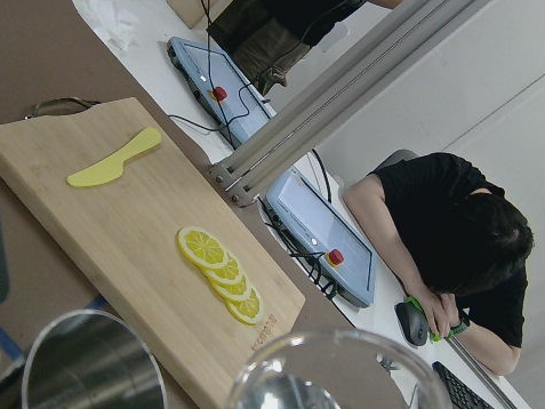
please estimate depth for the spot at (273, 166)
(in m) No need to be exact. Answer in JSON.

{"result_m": 0.67}

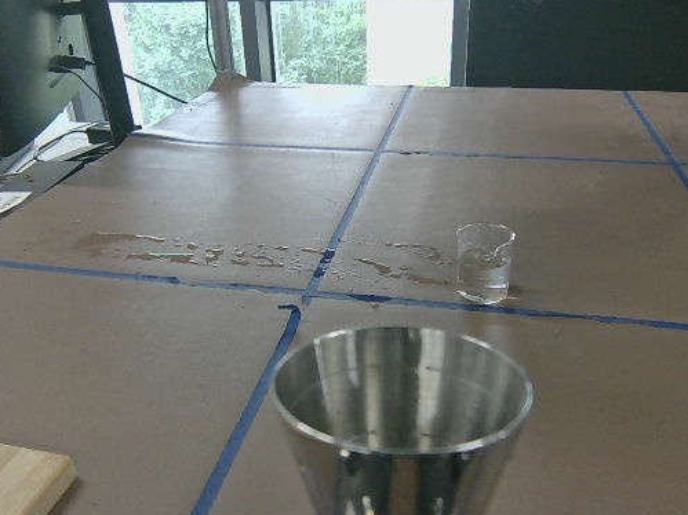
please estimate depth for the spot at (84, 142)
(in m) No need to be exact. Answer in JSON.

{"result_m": 1.27}

